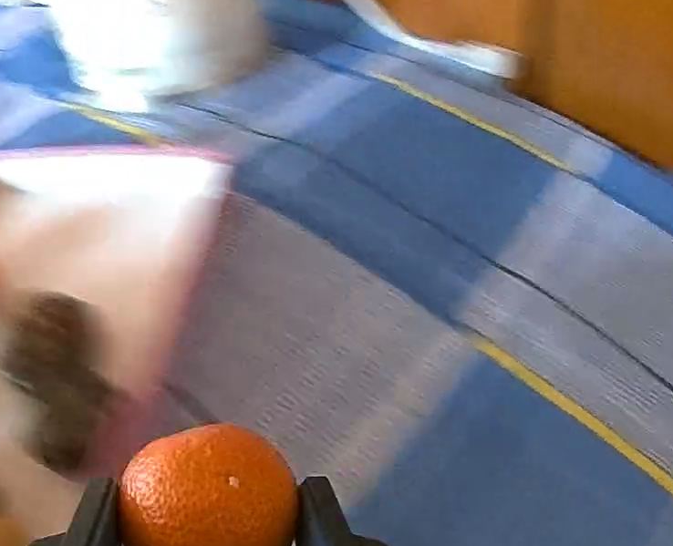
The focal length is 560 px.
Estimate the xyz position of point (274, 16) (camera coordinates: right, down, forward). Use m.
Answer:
(-0.046, -0.235, 0.473)

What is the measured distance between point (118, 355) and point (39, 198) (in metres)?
0.138

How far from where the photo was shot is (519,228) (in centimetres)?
29.7

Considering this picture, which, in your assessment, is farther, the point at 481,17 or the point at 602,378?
the point at 481,17

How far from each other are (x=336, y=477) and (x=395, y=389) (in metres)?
0.046

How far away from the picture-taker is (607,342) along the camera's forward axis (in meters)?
0.251

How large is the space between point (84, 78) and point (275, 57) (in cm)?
14.8

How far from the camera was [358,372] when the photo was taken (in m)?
0.234

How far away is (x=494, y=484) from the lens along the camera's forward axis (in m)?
0.205

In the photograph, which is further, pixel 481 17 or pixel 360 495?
pixel 481 17

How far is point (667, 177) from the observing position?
0.336 meters

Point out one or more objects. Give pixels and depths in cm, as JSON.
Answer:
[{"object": "checked cloth", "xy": [539, 287], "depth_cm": 27.0}, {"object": "tangerine", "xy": [208, 508], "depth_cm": 9.6}]

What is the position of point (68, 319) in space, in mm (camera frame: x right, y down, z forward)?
(-110, 18, 212)

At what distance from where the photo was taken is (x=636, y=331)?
0.256 meters

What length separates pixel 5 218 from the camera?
291mm

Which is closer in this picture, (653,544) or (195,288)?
(653,544)

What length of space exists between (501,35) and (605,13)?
8.9 centimetres

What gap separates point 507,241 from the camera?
0.289 metres
